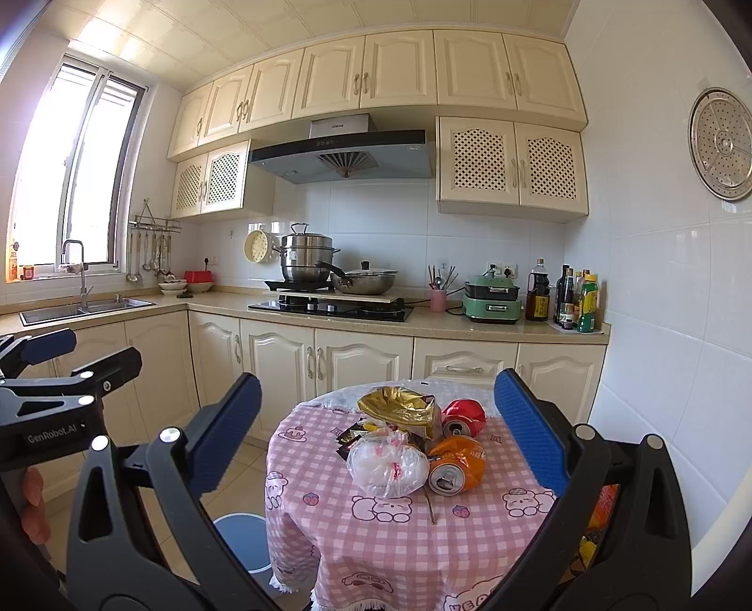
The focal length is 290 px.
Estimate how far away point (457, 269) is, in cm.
156.0
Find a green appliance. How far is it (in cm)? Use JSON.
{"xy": [489, 300], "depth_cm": 111.7}
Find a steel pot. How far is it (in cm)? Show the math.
Location: (299, 251)
Edges: (288, 280), (317, 234)
Span in pixels = sqrt((317 - 288)**2 + (280 - 234)**2) = 54 px
Actual span ~ 28.1 cm
Distance from the camera = focal length * actual span / span in pixels = 290 * 28.1 / 54 = 150.9 cm
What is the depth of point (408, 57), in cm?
111.2
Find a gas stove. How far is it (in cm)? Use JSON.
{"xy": [314, 304], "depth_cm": 129.6}
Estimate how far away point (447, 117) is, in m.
1.21
